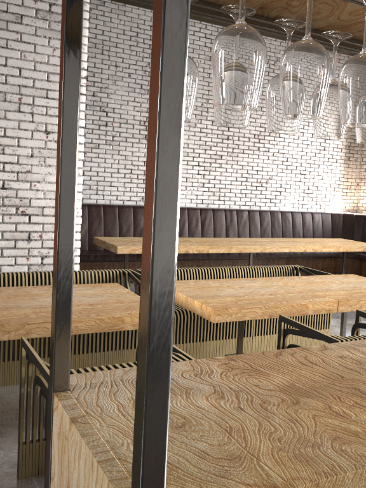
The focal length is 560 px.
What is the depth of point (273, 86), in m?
1.36
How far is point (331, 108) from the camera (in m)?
1.44
